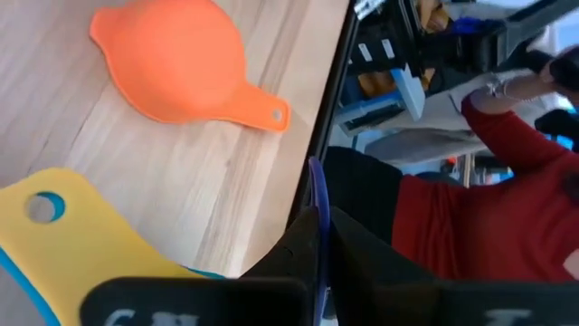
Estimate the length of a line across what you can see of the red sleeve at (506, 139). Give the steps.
True span: about 8.3 cm
Endpoints: (496, 155), (520, 120)
Span in the image = sqrt((520 - 496)^2 + (155 - 120)^2) = 42 px
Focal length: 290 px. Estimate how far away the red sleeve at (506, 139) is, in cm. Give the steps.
Distance = focal length * true span / span in the image = 290 * 8.3 / 42 = 57.3 cm
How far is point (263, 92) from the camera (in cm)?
23.5
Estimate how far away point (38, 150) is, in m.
0.127
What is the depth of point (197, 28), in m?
0.145
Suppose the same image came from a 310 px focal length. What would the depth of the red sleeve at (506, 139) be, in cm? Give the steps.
Distance = focal length * true span / span in the image = 310 * 8.3 / 42 = 61.3 cm
